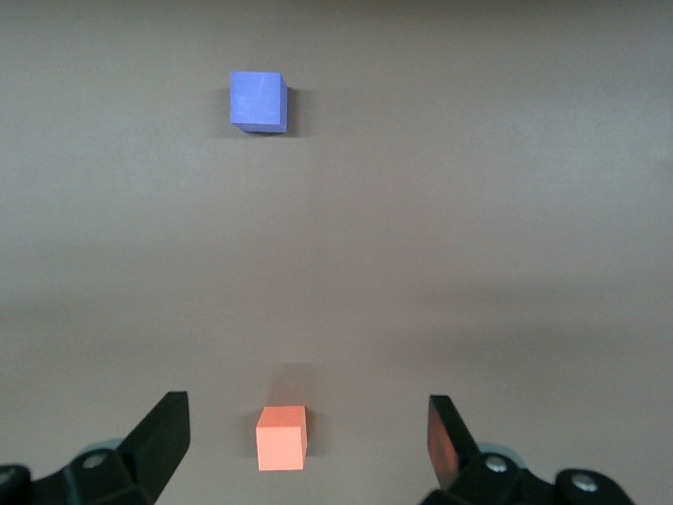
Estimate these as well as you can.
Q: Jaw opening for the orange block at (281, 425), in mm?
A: 66 millimeters.
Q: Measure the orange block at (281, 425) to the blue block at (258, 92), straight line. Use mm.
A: 427 millimeters.
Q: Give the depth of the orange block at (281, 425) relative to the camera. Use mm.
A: 546 millimeters.
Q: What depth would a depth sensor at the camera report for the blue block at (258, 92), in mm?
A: 474 millimeters.
